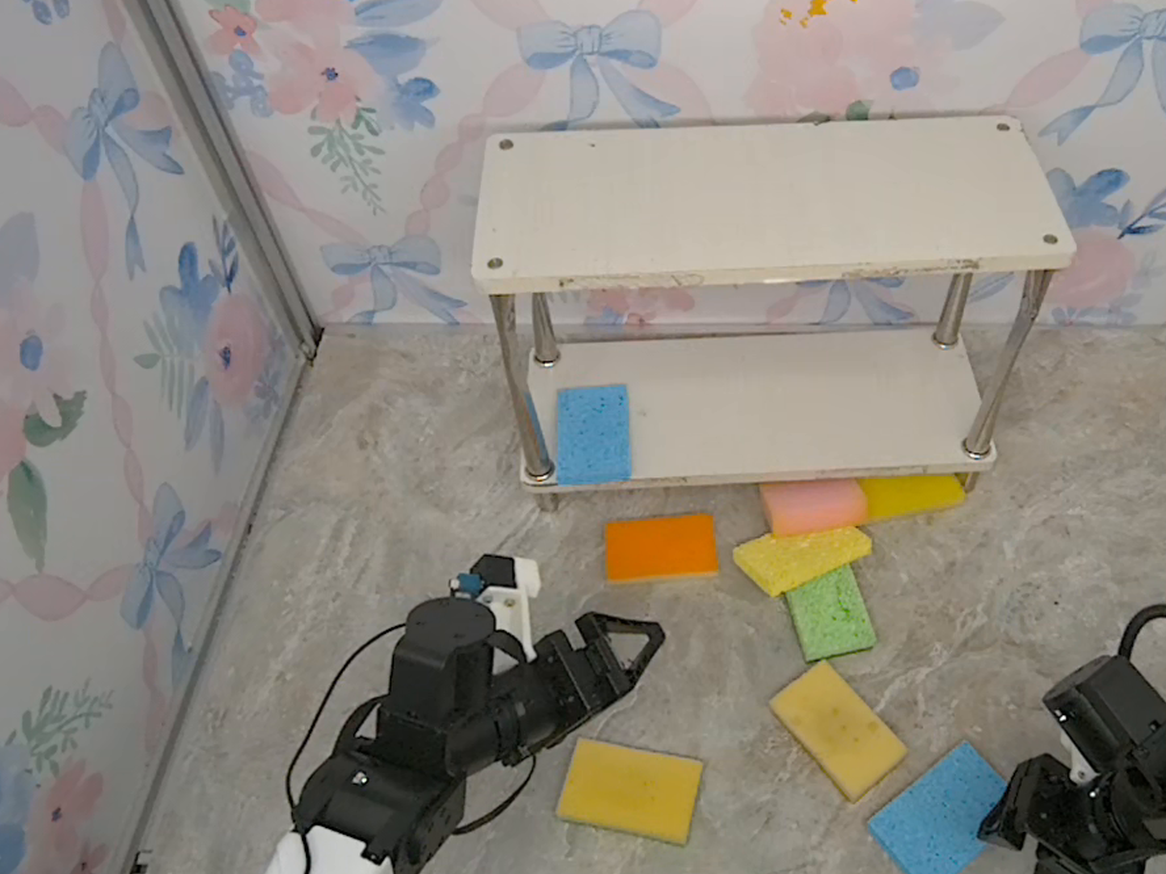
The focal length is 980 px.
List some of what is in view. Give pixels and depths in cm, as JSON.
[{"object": "yellow sponge", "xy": [835, 727], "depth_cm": 89.3}, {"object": "green sponge", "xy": [830, 614], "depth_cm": 96.7}, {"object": "white two-tier metal shelf", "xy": [583, 202], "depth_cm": 85.1}, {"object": "yellow sponge", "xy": [653, 794], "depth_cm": 85.6}, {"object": "orange sponge", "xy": [646, 547], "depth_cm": 102.9}]
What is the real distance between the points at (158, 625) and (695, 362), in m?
0.605
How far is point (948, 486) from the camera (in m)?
1.062
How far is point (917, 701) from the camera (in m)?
0.929
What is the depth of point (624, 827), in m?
0.851
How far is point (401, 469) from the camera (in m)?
1.100
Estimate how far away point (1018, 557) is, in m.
1.028
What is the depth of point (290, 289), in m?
1.194
